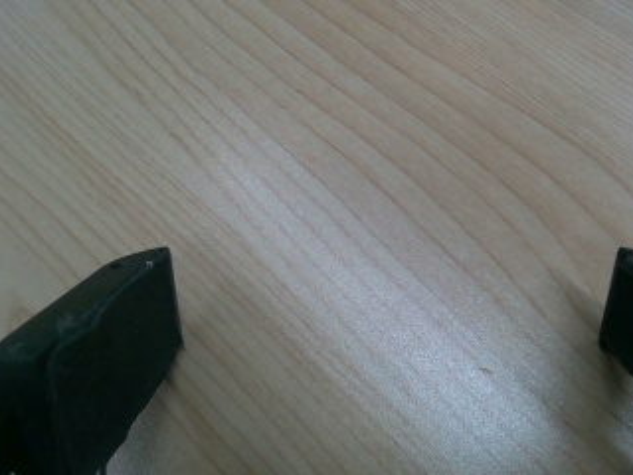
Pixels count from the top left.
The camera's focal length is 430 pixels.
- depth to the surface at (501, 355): 3.6 inches
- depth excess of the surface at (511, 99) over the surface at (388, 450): 1.5 inches
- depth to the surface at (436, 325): 3.8 inches
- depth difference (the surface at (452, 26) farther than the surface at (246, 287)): 1.4 inches
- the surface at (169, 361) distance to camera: 3.6 inches
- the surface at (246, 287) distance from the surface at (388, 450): 1.9 inches
